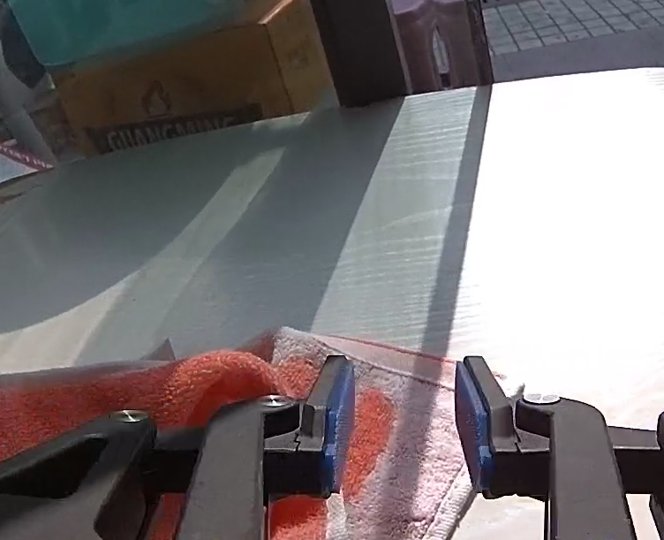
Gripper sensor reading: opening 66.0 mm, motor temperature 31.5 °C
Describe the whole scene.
A two-fingered gripper is held over a pale table with a red and white towel near the front. Bright light falls across the table and casts long dark shadows. Behind it are a brown cardboard box, a teal object and some grey paving.
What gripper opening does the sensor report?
The sensor reports a gripper opening of 66.0 mm.
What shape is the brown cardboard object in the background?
It is a rectangular box shape.
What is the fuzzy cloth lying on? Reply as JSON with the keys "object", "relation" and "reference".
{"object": "towel", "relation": "on", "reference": "table"}
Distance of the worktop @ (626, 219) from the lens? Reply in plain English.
28.9 cm or so.
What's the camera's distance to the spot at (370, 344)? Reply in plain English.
Roughly 27.4 cm from the viewpoint.
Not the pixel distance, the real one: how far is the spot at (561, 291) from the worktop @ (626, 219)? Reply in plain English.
My estimate is 5.9 cm.
